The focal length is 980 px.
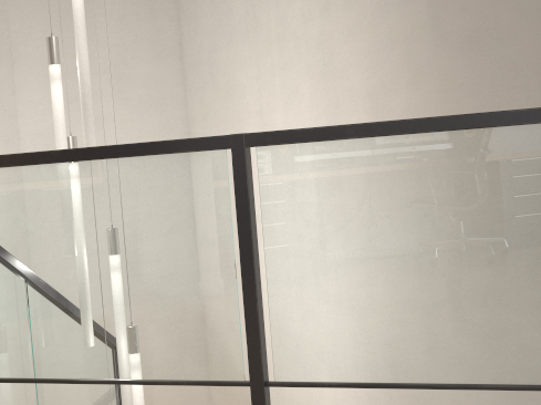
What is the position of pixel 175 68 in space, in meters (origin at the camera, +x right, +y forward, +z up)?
(-0.69, 7.03, 0.97)

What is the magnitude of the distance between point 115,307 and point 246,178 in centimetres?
72

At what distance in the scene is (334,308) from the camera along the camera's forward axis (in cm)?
339

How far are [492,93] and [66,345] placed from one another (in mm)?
1982

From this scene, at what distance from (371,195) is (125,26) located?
3980mm

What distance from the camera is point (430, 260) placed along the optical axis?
3.27 m

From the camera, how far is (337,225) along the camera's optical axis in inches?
132

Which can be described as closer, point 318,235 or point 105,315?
point 318,235

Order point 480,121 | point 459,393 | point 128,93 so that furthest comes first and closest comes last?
point 128,93
point 459,393
point 480,121

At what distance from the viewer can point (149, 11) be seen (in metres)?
6.93

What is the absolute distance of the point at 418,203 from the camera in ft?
10.7

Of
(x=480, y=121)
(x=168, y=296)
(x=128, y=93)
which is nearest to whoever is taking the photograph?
(x=480, y=121)

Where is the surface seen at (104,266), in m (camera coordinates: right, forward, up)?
(-0.62, 3.66, -0.24)

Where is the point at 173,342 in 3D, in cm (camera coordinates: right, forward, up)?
(-36, 359, -51)

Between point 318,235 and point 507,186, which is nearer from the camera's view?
point 507,186

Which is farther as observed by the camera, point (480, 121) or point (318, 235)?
point (318, 235)

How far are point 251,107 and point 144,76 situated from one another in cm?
118

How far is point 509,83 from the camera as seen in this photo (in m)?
3.95

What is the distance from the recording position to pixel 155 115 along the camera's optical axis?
696 centimetres

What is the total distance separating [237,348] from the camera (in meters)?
3.51

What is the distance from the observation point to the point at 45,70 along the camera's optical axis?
661 cm

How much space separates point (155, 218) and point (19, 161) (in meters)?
0.60

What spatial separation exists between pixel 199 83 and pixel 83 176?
3.23 meters
